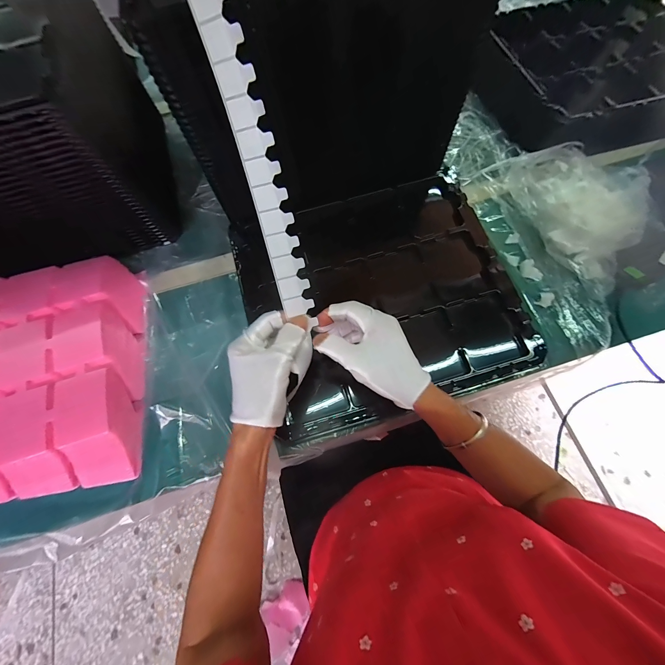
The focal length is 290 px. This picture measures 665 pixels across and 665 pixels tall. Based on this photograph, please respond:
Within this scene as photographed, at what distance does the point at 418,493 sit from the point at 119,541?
1166mm

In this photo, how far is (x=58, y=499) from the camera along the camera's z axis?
0.383 metres

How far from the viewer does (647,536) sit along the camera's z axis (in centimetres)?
24.2

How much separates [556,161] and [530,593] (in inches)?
23.72

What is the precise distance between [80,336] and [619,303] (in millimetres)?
802

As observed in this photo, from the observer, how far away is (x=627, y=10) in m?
0.574

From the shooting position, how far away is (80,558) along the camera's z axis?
0.980 meters

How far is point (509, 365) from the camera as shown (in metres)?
0.377

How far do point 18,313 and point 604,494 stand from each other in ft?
5.487

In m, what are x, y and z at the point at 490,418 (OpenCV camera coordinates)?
(0.613, 0.335, 1.123)

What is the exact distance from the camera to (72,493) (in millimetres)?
385

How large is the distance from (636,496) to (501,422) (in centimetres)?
49.6

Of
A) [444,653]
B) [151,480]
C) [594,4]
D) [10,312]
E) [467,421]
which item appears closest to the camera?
[444,653]

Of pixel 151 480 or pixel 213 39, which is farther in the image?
pixel 151 480

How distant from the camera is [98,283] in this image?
464mm

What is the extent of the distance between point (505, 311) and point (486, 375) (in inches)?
3.93

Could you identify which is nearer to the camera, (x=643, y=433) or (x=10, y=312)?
(x=10, y=312)

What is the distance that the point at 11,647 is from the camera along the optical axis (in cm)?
89.0

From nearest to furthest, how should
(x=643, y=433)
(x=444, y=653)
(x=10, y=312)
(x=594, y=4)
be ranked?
(x=444, y=653), (x=10, y=312), (x=594, y=4), (x=643, y=433)

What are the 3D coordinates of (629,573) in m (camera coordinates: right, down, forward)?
(0.205, 0.166, 0.199)

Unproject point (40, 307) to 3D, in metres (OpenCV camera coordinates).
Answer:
(-0.446, -0.038, 0.442)

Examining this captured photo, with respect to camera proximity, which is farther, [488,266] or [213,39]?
[488,266]

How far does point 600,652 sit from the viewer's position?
0.163m
